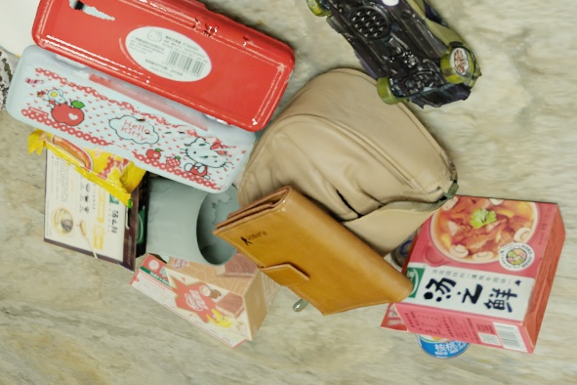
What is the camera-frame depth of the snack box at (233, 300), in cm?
96.4
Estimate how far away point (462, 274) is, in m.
0.70
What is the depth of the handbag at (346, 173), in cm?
73.6
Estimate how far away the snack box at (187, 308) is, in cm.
109.7
